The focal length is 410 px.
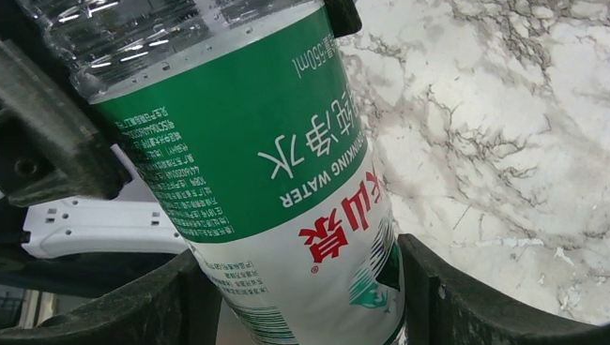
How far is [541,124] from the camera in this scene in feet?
1.163

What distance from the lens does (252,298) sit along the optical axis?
0.102 m

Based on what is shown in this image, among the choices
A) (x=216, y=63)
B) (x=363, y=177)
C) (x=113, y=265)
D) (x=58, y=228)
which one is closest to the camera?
(x=216, y=63)

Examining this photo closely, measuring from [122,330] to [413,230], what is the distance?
0.397m

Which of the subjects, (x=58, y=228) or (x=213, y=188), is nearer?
(x=213, y=188)

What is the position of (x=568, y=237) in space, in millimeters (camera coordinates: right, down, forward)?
(211, 52, 309)

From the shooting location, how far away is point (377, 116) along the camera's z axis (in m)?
0.532

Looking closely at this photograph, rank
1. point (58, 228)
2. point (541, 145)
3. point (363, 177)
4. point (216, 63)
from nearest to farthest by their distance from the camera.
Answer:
1. point (216, 63)
2. point (363, 177)
3. point (541, 145)
4. point (58, 228)

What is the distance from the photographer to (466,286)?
9.0 centimetres

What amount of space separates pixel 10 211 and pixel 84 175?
0.434 m

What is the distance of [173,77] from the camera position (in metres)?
0.076

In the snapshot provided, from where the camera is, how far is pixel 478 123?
408 mm

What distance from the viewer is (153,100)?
0.079 metres

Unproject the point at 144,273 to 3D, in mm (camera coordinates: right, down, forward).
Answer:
(-340, 216, 878)

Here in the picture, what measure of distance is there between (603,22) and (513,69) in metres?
0.080

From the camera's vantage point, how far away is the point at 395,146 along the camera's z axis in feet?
1.615

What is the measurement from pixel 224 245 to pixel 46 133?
0.139ft

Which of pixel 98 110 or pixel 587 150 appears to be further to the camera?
pixel 587 150

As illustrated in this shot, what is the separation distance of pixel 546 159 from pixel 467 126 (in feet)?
0.306

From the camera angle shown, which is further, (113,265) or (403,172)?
(113,265)

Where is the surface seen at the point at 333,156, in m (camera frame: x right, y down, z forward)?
(0.007, -0.004, 0.092)

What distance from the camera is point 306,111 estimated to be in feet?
0.283

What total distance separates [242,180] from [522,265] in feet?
1.071
